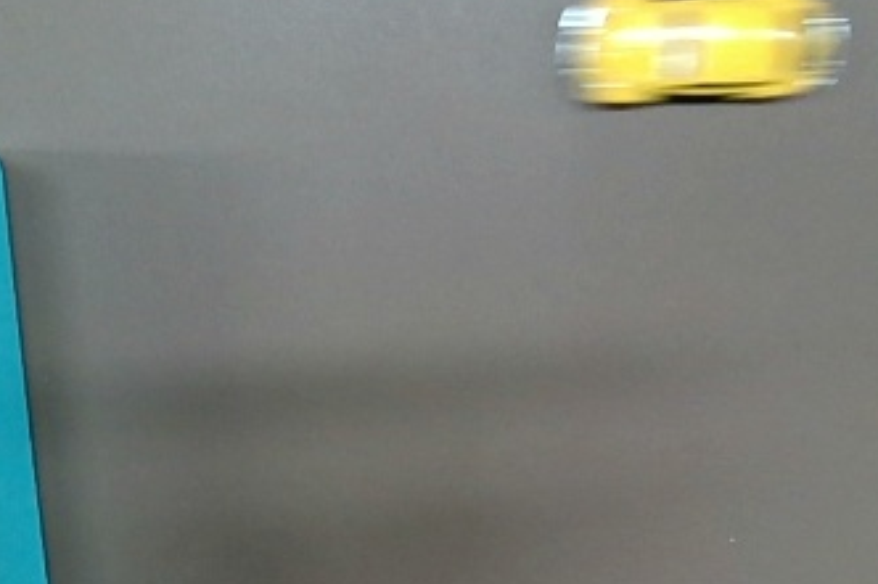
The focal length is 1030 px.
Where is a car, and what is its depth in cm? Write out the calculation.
Location: (702, 48)
Edge pixels: (556, 51), (844, 45)
Span in the image = √((844 − 556)² + (51 − 45)²) = 288 px
Actual span ≈ 13.4 cm
Distance = focal length × actual span / span in the image = 1030 × 13.4 / 288 = 47.9 cm
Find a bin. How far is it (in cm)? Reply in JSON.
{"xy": [1, 469], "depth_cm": 46.0}
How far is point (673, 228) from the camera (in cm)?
49.5
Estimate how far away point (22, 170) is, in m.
0.490
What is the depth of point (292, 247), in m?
0.499
